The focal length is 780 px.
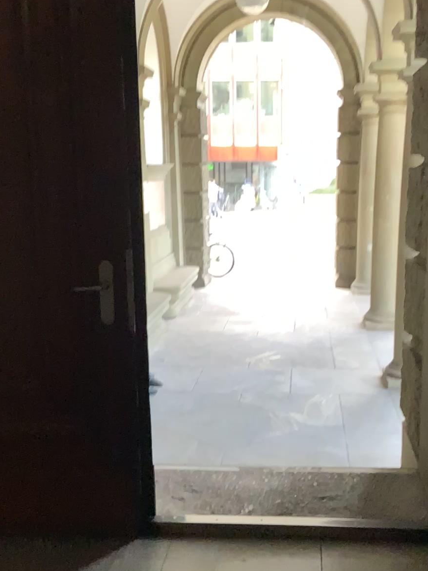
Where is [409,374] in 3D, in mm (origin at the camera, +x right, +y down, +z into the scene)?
(857, 389, 3395)

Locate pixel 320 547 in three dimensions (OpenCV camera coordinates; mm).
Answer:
(422, 1039, 3048)

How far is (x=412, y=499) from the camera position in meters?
3.28

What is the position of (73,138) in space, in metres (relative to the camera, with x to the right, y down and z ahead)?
(-0.51, -0.54, 2.96)

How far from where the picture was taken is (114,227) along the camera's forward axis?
117 inches

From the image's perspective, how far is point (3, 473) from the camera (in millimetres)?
3188

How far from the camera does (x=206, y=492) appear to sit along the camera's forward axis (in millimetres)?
3504

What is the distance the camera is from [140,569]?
2904 millimetres

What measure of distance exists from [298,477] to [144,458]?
2.84 ft

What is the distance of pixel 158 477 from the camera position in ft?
12.2

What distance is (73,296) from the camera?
3.06m

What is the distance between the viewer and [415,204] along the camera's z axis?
3271 mm

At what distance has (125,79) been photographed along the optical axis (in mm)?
2907
